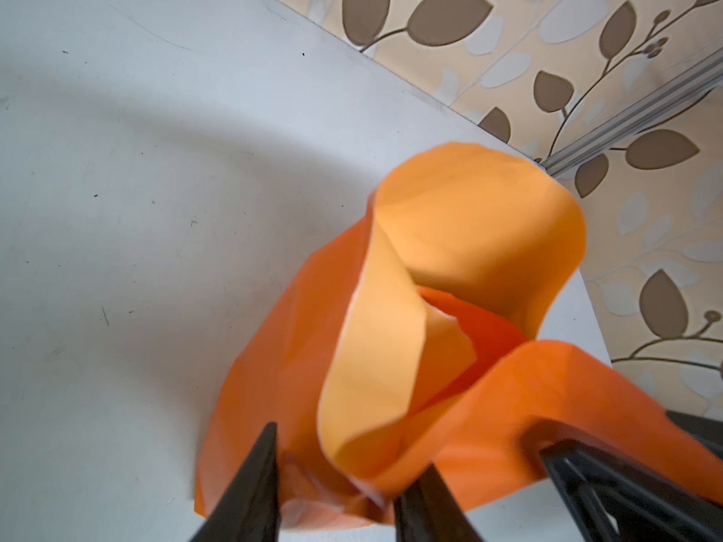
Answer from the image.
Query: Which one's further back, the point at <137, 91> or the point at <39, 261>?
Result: the point at <137, 91>
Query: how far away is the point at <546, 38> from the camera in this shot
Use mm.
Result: 479 millimetres
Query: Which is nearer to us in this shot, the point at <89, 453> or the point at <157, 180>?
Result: the point at <89, 453>
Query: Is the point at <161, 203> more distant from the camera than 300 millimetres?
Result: no
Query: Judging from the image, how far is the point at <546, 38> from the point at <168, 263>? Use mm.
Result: 597 millimetres
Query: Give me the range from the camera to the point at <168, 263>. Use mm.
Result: 202 millimetres
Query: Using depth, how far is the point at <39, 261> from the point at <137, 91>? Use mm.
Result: 148 millimetres
